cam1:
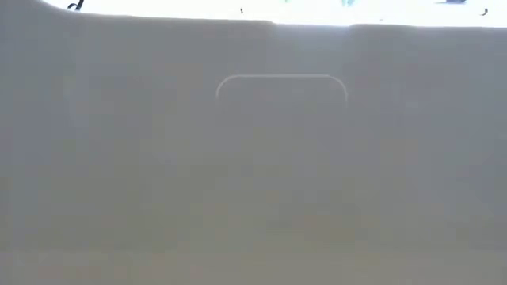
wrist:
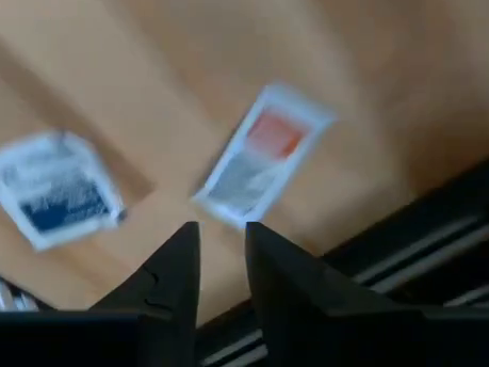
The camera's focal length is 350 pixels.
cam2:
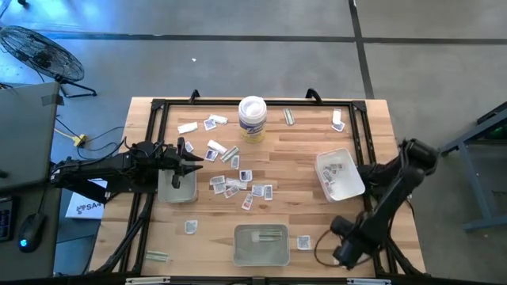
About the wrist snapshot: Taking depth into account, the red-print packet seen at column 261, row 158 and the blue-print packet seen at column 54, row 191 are 10 centimeters apart.
